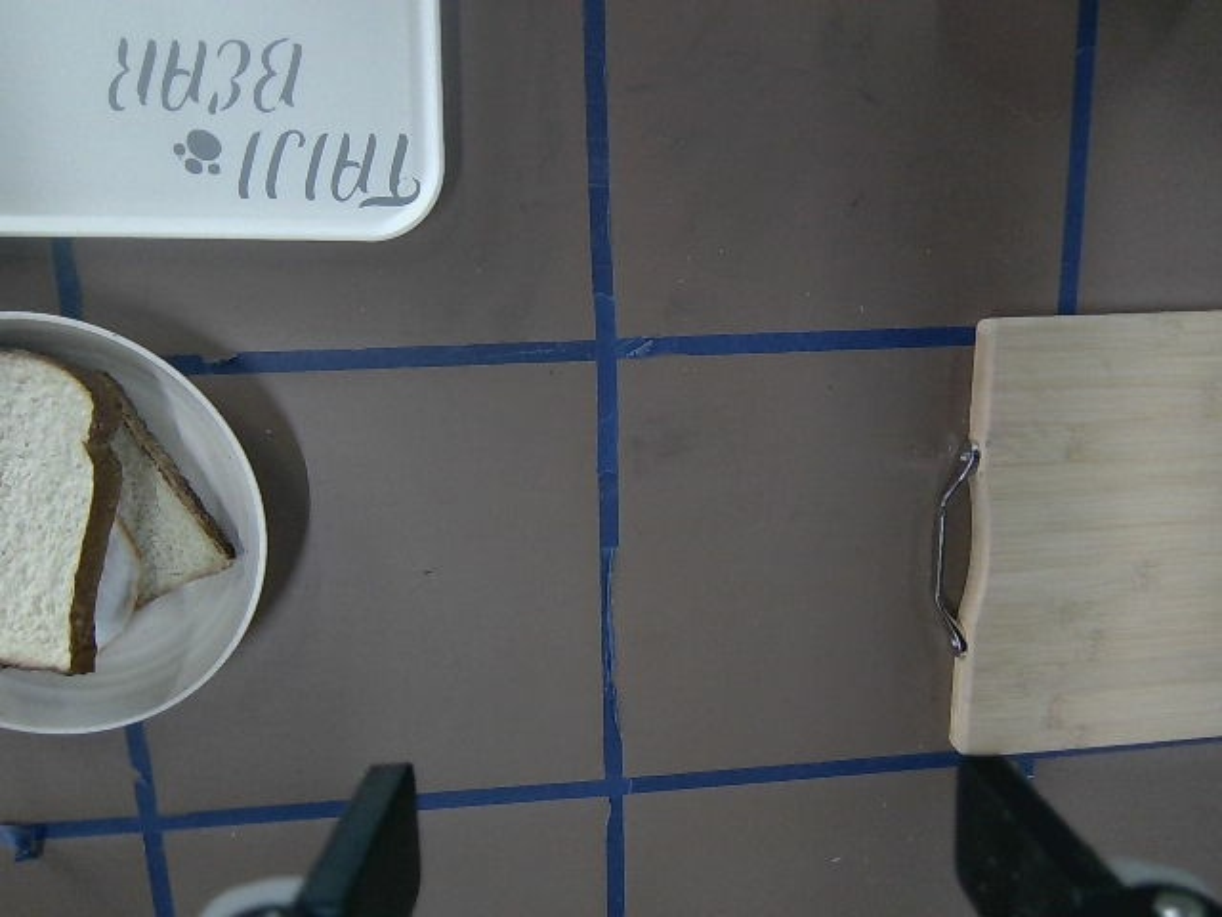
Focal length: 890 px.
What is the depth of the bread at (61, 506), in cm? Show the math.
Physical size ≈ 13.2 cm
Opposite edges: (61, 363), (61, 671)
Size in pixels = 671 - 363 = 308 px
Distance = focal length · physical size / size in pixels = 890 · 13.2 / 308 = 38.1 cm
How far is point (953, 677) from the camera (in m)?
0.49
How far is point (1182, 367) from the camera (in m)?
0.45
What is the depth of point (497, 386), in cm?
43.0
